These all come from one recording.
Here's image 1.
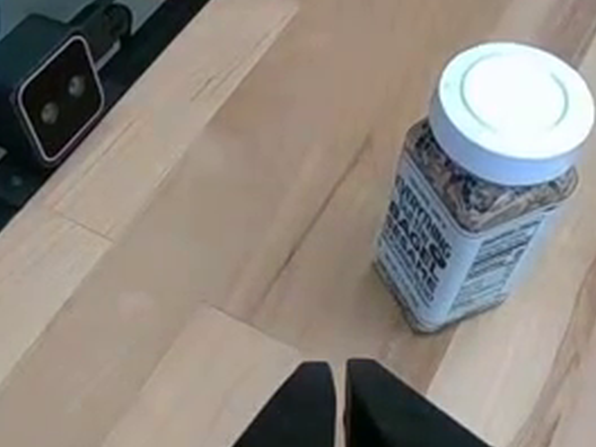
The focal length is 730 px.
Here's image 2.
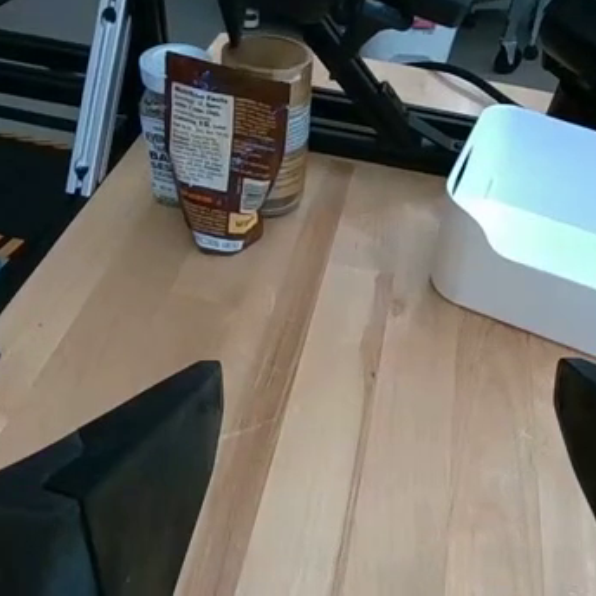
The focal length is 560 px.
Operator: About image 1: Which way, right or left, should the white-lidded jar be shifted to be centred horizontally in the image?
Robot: left
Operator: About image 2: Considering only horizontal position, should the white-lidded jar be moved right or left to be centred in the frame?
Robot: right
